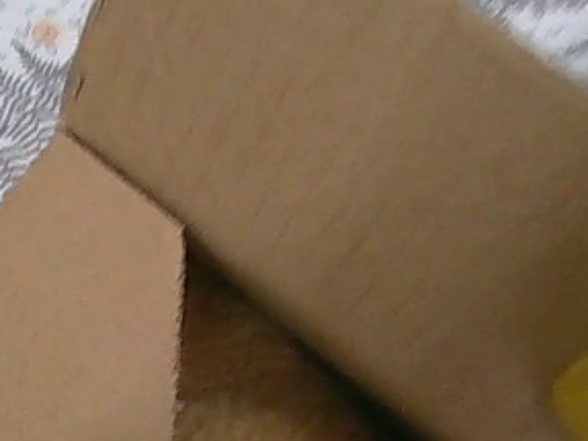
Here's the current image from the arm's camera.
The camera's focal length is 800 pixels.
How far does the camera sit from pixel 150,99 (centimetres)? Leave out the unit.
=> 16.1
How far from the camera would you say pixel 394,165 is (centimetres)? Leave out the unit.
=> 14.5
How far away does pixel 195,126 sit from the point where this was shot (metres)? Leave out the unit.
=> 0.159
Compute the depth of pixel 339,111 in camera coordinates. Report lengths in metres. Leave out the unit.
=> 0.146
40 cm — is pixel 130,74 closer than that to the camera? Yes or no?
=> yes
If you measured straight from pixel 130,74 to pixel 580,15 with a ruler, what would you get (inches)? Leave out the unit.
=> 11.7
